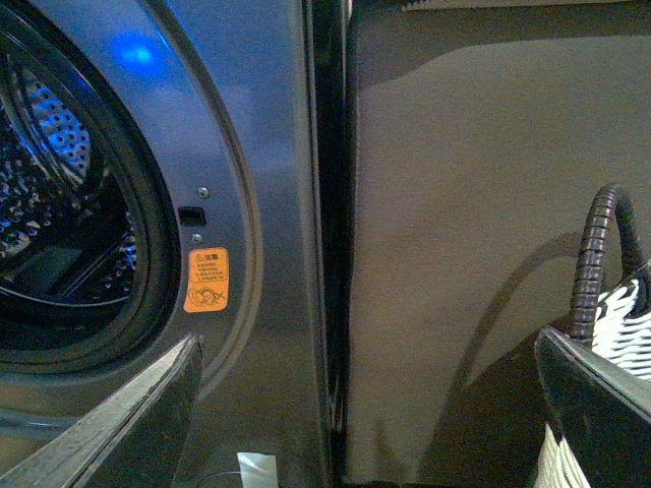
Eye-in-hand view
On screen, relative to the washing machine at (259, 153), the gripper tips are lower.
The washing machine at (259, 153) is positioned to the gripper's left.
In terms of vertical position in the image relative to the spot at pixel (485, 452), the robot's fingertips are further up.
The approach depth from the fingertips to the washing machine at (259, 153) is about 0.18 m.
